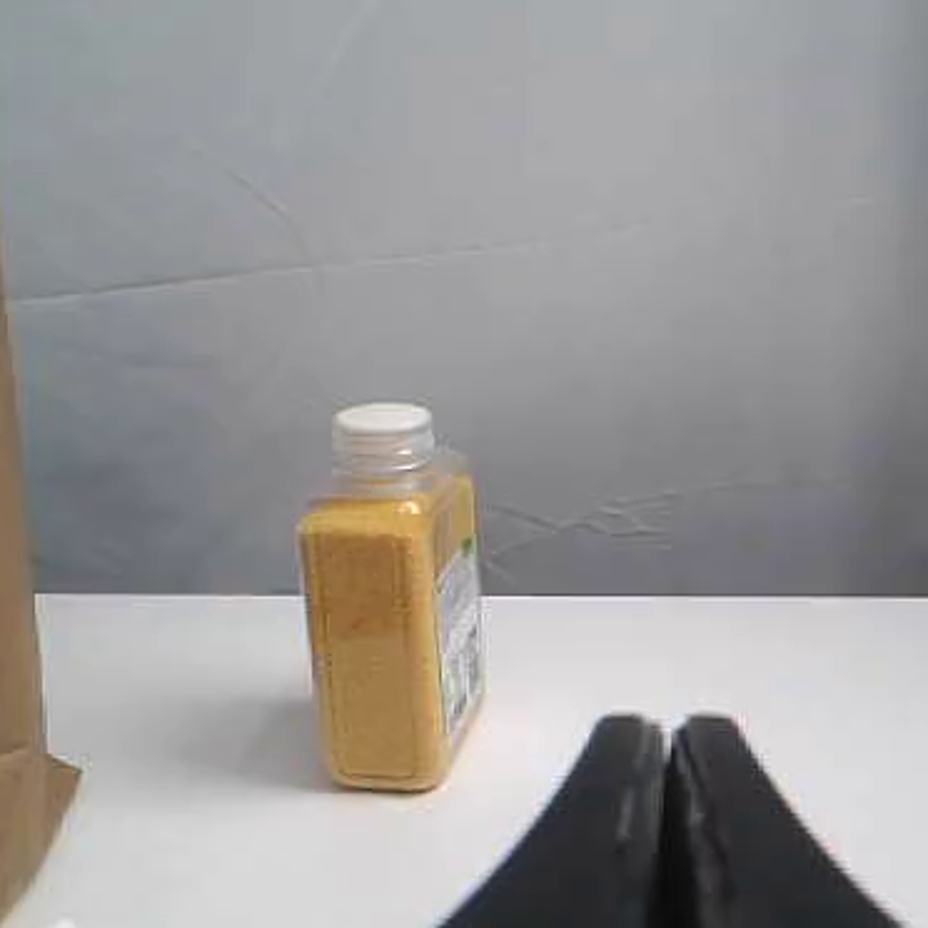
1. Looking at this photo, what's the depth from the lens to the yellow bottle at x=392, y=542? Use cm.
48.7 centimeters
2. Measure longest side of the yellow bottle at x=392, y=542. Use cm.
16.5 centimeters
